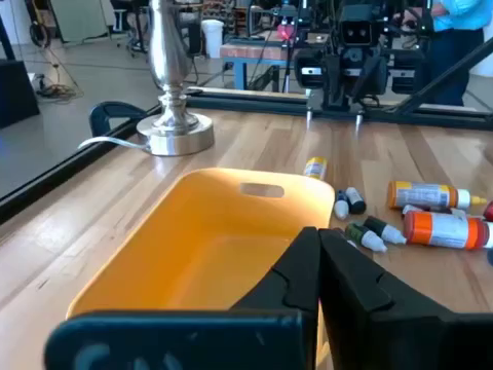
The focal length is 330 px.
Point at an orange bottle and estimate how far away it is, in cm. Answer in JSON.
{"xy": [431, 229], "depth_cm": 34.8}
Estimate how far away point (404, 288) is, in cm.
6.7
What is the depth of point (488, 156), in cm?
58.8
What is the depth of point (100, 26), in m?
5.018
